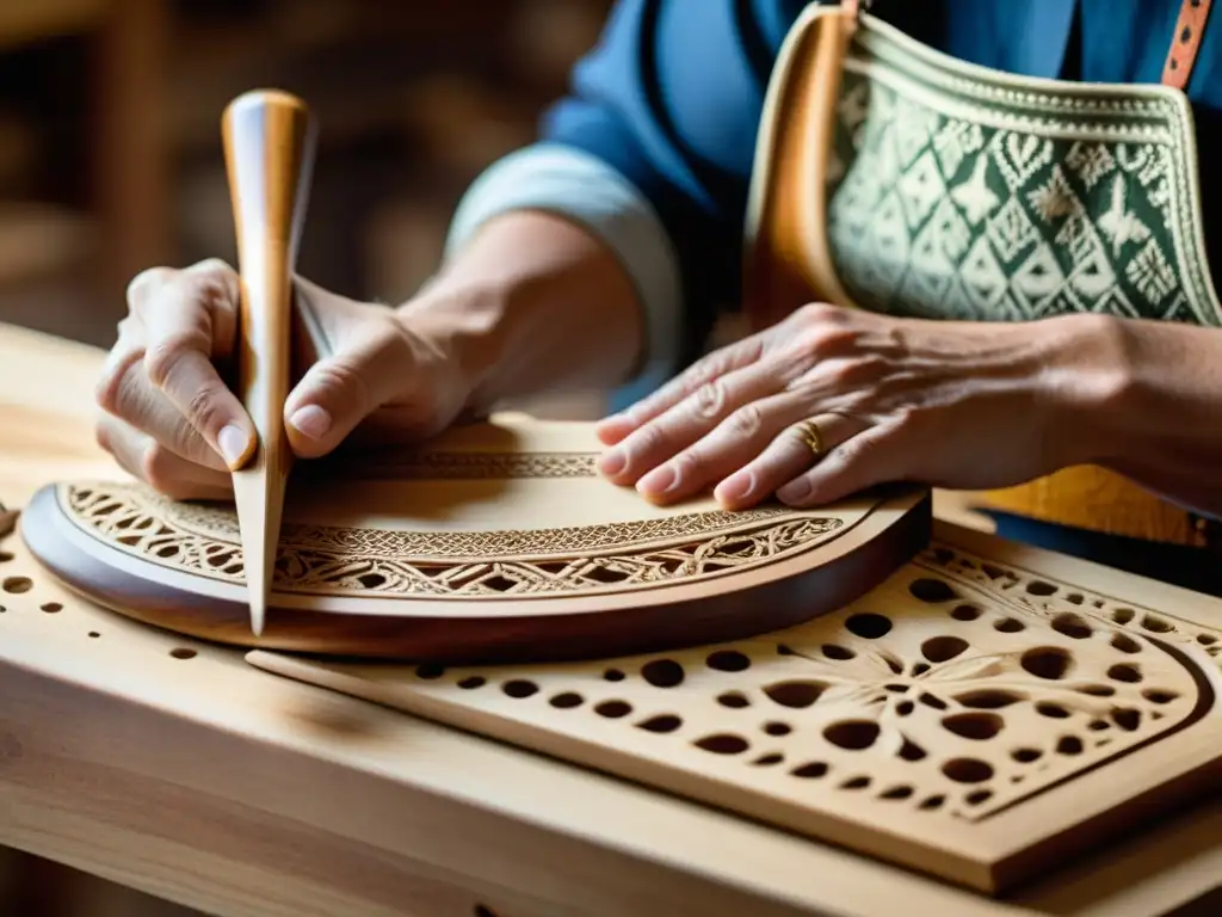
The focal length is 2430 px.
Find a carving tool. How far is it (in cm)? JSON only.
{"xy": [265, 307], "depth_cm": 83.2}
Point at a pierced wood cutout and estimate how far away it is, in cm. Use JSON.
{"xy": [474, 555], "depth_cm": 75.9}
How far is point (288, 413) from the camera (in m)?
0.789
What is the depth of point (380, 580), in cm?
74.9
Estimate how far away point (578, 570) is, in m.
0.753
